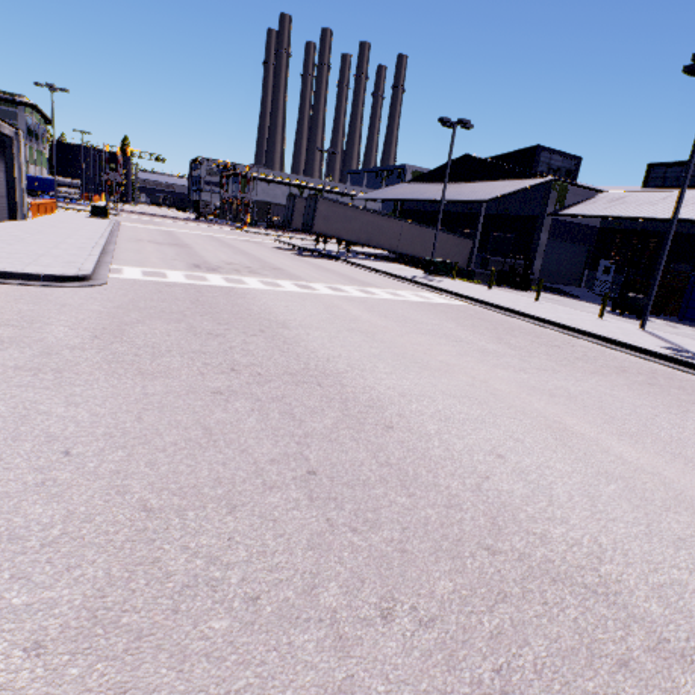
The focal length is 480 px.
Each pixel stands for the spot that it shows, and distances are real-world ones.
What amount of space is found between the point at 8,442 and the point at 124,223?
155 feet

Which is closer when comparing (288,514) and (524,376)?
(288,514)

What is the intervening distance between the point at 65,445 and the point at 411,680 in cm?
417

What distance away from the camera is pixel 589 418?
26.6 ft

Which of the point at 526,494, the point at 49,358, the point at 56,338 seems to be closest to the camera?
the point at 526,494

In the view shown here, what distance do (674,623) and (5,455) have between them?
6100 mm

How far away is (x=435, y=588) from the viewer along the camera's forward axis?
3621 millimetres

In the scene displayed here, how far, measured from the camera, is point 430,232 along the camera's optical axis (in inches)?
1672

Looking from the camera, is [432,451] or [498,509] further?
[432,451]

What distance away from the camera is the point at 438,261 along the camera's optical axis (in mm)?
32312

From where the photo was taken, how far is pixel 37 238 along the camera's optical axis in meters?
21.7

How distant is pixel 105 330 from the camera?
9.75 meters

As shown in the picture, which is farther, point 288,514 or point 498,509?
point 498,509

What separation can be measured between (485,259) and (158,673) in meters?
35.0

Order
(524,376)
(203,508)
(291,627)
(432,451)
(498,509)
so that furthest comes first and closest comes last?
(524,376) > (432,451) > (498,509) > (203,508) > (291,627)

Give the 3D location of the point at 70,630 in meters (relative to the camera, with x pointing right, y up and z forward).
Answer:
(-1.67, -1.72, 2.97)

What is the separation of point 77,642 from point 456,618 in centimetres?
243

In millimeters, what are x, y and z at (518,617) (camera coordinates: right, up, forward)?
(1272, -1996, 3404)

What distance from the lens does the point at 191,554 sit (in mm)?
3733

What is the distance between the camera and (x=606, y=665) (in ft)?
9.99

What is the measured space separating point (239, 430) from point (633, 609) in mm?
4445

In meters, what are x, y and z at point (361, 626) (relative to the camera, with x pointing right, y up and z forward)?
(0.10, -1.90, 3.19)

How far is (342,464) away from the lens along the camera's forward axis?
17.9 ft
